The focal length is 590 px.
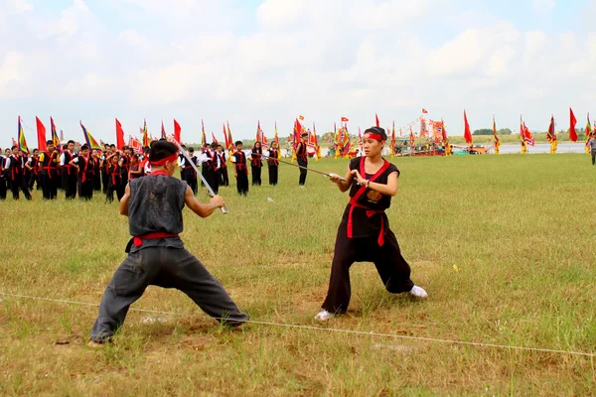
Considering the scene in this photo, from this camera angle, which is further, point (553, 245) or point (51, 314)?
point (553, 245)

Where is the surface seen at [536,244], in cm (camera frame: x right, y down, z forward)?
(330, 64, 815)

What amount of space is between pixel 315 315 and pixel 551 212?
7600 millimetres

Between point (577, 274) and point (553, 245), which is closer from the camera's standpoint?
point (577, 274)

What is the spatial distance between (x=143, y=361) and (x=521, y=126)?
2246 inches

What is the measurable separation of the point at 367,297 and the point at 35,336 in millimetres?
3001

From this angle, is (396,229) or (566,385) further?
(396,229)

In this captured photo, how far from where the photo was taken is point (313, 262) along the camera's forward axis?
7637 mm

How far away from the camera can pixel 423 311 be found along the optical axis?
17.7 feet

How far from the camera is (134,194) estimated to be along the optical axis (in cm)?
472

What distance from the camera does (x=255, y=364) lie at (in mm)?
4137

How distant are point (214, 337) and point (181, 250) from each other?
77cm

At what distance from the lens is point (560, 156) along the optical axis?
41.0 m

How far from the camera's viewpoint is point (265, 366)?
161 inches

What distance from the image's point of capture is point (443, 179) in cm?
2208

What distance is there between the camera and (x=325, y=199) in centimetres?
1480

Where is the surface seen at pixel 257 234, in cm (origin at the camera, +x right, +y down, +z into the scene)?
(-66, 59, 961)

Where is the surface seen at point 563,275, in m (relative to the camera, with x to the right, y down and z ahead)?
(2.85, 0.83, 6.32)

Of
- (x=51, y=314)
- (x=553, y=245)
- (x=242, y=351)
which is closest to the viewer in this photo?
(x=242, y=351)

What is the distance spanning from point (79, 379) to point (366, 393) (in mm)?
1917

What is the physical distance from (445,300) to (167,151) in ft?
9.79

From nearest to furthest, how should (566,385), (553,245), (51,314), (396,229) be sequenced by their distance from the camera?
(566,385)
(51,314)
(553,245)
(396,229)

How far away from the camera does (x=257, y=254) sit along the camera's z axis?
26.7 ft
